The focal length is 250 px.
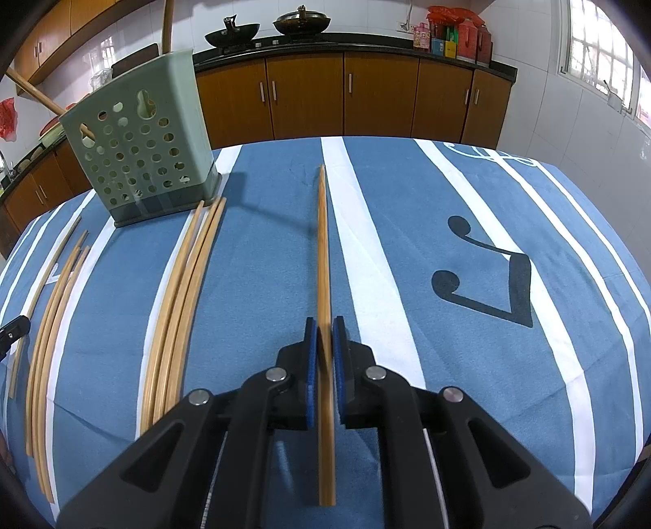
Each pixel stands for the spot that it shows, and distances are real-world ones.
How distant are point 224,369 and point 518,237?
9.95 inches

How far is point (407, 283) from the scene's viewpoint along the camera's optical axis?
5.92 inches

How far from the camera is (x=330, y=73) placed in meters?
0.964

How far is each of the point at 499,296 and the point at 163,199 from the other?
0.287 meters

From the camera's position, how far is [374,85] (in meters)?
1.031

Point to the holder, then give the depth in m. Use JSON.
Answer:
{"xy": [138, 154], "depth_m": 0.151}

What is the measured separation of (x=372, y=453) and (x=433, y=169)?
27.2 cm

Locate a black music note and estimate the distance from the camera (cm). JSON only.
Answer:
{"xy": [521, 288], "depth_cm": 14.3}

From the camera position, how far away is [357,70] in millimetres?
962

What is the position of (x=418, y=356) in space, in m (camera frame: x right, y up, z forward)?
(0.049, -0.048, 0.120)

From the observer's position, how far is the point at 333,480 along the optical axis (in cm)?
7.9

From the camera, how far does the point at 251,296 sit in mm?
146

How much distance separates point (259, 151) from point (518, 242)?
297mm

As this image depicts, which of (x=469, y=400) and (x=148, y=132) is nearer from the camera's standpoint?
(x=469, y=400)

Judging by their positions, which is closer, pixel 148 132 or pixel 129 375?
pixel 129 375

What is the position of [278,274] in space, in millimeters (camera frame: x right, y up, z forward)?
(-29, -5, 157)

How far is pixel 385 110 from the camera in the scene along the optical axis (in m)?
1.153

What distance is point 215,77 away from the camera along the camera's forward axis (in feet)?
2.833

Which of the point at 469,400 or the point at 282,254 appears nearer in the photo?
the point at 469,400
